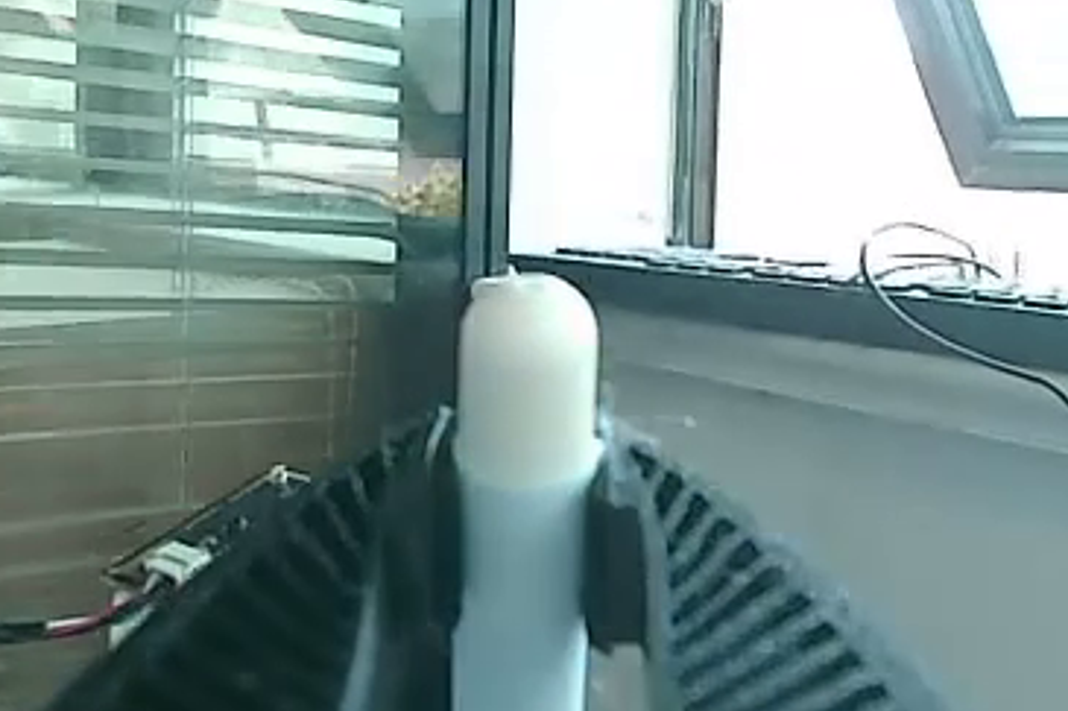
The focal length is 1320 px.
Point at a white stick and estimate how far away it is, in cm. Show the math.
Position in the image: (531, 337)
Endpoints: (464, 590), (581, 592)
Apparent size = sqrt((581 - 464)^2 + (592 - 590)^2) = 117 px
True size ≈ 1.1 cm
Distance from the camera = focal length * true size / apparent size = 1320 * 1.1 / 117 = 12.4 cm
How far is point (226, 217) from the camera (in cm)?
76.0
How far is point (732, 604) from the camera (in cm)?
10.3
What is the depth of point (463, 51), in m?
0.843
